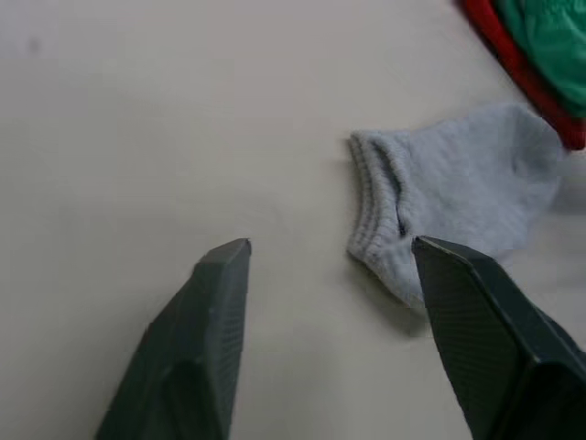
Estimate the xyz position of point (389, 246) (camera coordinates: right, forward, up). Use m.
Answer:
(0.039, 0.143, -0.011)

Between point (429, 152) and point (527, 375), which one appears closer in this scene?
point (527, 375)

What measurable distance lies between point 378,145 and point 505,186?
88mm

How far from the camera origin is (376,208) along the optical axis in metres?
0.15

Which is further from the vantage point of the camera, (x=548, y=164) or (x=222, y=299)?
(x=548, y=164)

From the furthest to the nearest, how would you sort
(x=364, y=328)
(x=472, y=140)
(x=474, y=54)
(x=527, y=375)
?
(x=474, y=54), (x=472, y=140), (x=364, y=328), (x=527, y=375)

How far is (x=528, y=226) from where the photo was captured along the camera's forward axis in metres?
0.20

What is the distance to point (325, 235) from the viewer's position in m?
0.14

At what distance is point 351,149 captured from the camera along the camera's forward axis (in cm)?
17.3

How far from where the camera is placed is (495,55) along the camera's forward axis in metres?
0.34

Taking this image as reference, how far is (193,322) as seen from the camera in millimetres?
62

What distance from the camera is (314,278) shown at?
131mm

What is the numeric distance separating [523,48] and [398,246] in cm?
33.1

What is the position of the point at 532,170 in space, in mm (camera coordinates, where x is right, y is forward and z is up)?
(171, 253, 34)

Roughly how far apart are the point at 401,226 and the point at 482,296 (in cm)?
9.1

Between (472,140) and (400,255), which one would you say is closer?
(400,255)

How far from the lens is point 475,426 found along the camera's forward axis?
0.220ft

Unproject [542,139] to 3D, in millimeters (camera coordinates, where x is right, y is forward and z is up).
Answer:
(180, 255, 57)

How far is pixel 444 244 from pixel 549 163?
23.3cm

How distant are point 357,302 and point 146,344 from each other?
0.300 ft

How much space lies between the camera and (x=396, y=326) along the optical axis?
0.14m

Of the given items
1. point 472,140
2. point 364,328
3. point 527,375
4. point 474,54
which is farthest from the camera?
point 474,54
